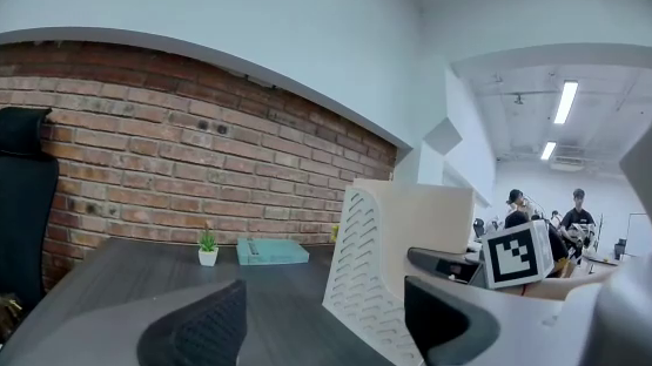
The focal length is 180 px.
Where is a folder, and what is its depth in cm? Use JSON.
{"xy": [273, 249], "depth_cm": 62.5}
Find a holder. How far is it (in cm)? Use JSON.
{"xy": [372, 262], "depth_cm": 31.9}
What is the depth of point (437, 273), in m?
0.22
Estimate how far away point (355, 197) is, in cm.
37.2
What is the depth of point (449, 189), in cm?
23.6
